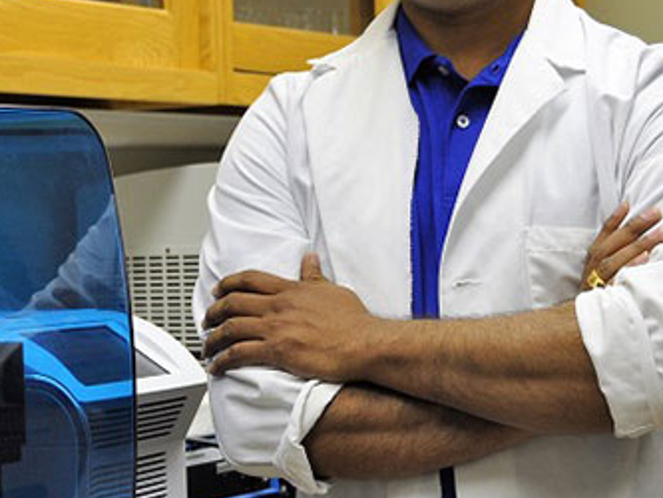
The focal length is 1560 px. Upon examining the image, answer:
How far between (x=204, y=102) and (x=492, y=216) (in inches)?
31.2

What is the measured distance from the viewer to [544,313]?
57.0 inches

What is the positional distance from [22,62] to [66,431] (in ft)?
2.60

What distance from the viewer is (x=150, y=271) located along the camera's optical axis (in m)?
2.39

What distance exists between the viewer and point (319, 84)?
1710mm

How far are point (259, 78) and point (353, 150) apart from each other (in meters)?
0.75

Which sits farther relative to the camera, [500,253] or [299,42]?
[299,42]

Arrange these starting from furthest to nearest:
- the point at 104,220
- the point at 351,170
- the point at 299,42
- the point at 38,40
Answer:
the point at 299,42
the point at 38,40
the point at 351,170
the point at 104,220

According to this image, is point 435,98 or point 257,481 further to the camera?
point 257,481

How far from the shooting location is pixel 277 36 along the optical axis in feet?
7.89

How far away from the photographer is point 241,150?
66.8 inches

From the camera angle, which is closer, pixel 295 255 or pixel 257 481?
pixel 295 255

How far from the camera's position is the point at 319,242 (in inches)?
64.9

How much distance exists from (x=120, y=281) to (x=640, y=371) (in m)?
0.47

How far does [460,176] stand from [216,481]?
0.66m

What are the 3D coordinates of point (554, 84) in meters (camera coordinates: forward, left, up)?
(1.58, -0.23, 0.17)

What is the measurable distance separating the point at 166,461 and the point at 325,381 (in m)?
0.37

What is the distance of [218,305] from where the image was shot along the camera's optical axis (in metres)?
1.60

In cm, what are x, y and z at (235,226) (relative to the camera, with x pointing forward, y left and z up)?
(165, 10, 2)

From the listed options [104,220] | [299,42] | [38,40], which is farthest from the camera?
[299,42]

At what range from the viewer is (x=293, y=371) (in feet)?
5.02

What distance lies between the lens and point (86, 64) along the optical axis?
204 centimetres

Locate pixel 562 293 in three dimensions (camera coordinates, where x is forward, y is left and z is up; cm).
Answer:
(155, -23, -4)
